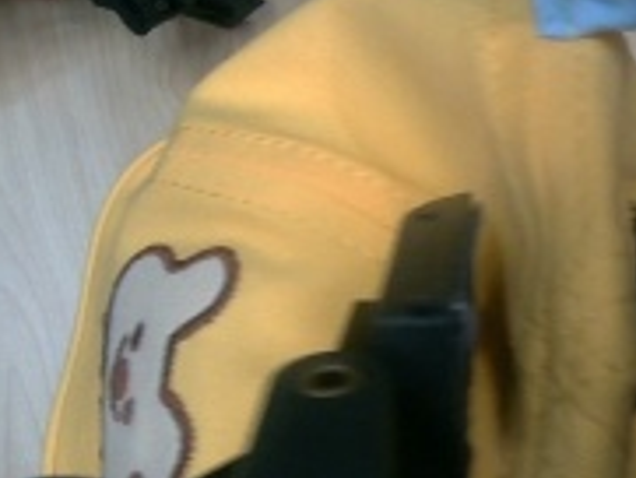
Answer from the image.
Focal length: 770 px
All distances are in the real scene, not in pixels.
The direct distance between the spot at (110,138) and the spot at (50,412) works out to 132 mm.
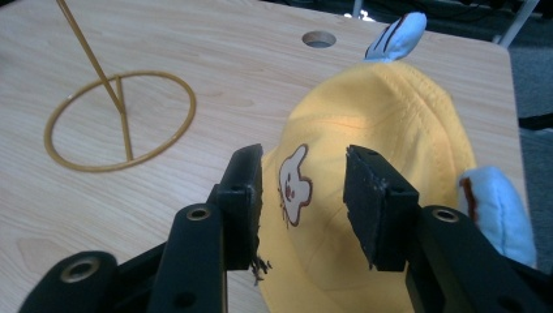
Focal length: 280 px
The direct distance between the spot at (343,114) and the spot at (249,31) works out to 324 mm.
